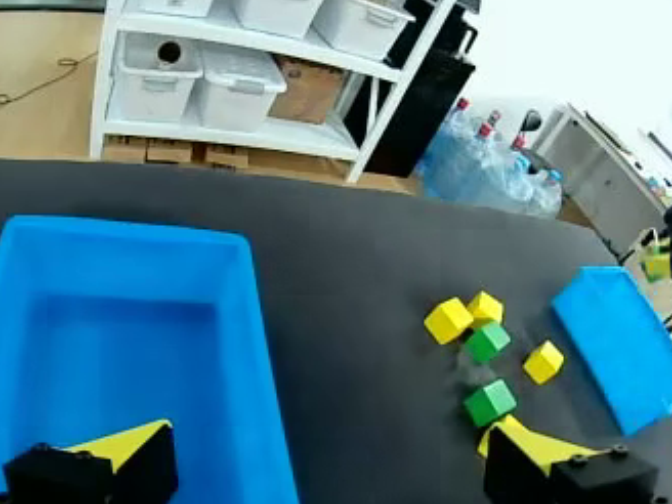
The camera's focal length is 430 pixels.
Along the viewing direction, how far away is the surface at (x=441, y=33) (cm)? 170 centimeters
Does the gap between the lens and the surface at (x=513, y=173) exceed 75 centimeters? Answer yes or no. yes
Depth to the surface at (x=164, y=156), please. In cm, please. 154 centimeters
What's the distance to the surface at (x=470, y=58) from the camera position (cm)? 208 centimeters
Need the farther of the surface at (x=593, y=181) and the surface at (x=486, y=193) from the camera. the surface at (x=593, y=181)
Where along the depth axis is the surface at (x=261, y=423), counting from the camera (cm)? 22 centimeters
how far apart the surface at (x=470, y=58) and the surface at (x=593, y=181)
In cm, please. 137 centimeters
